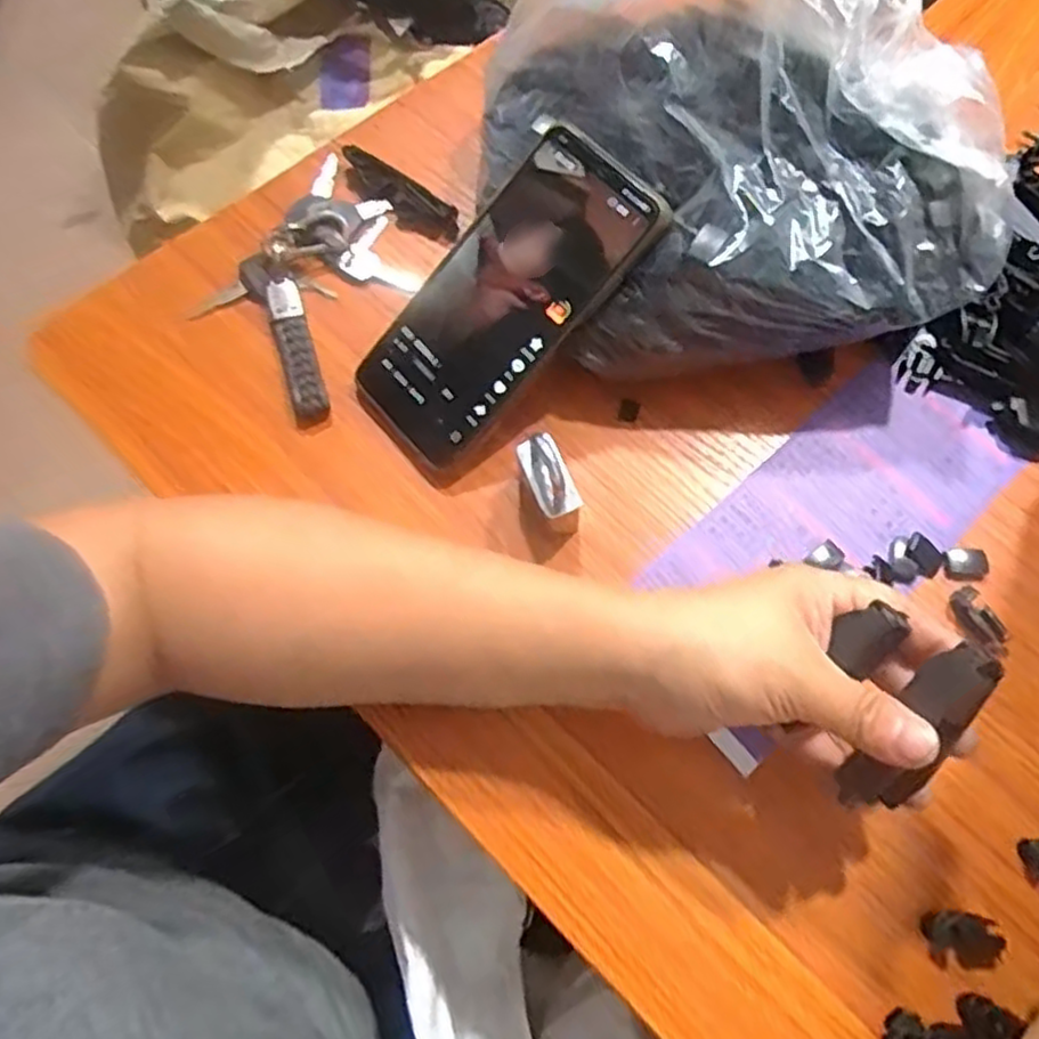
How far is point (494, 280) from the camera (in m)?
0.375
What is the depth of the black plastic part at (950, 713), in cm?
27.6
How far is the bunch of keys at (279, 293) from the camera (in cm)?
42.5
